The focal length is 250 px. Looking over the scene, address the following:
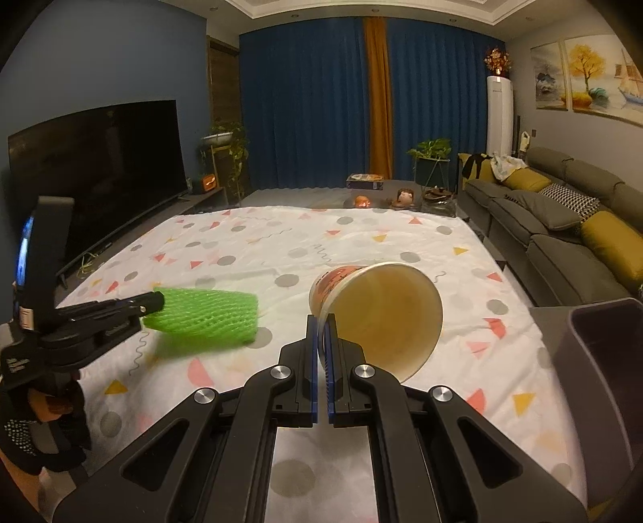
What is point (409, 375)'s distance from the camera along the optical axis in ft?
0.440

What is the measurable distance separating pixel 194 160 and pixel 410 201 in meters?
2.002

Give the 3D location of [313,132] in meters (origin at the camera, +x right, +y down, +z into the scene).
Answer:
(-0.079, -1.653, 2.847)

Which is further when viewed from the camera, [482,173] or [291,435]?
[482,173]

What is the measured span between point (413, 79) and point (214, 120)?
2389 millimetres

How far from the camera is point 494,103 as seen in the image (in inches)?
76.96

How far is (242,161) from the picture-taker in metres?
2.180

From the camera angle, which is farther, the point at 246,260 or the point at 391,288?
the point at 246,260

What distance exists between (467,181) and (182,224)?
2450 millimetres

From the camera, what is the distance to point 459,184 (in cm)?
227.1

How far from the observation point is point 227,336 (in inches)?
8.79

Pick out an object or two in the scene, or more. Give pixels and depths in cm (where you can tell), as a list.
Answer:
- sofa (562, 225)
- paper cup (385, 314): 15.7 cm
- grey bin (602, 341)

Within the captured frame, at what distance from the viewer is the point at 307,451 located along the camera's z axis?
139mm

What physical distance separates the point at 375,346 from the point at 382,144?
122.92 inches

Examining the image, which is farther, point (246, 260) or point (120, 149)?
point (120, 149)

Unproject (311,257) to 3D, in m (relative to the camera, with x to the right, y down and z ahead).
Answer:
(-0.012, -0.009, 0.371)

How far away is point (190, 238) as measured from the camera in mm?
473

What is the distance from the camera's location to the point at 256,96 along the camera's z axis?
268.2cm
